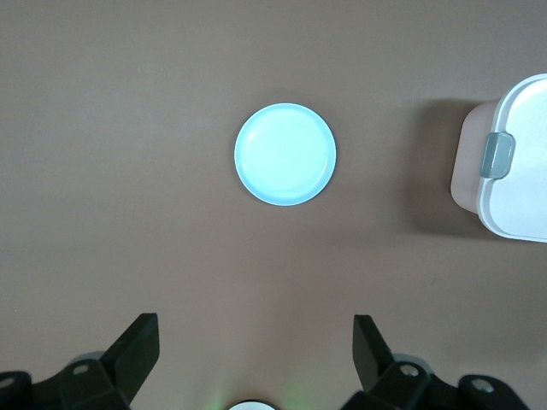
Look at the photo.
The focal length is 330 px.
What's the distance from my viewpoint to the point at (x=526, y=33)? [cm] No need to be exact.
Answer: 58
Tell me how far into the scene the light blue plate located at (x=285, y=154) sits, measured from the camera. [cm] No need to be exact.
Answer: 61
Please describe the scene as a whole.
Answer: A plain, greyish-beige surface holds a round light blue item near the upper middle and a pale container with a clipped lid at the right edge. Two black gripper fingers extend into view from the bottom corners. Part of a round white object is also visible at the bottom edge between them.
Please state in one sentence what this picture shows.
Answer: The picture shows a round light blue plate and a lidded container on a plain greyish surface, with black gripper parts visible at the lower edge.
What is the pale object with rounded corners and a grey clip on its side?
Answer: A lidded storage container
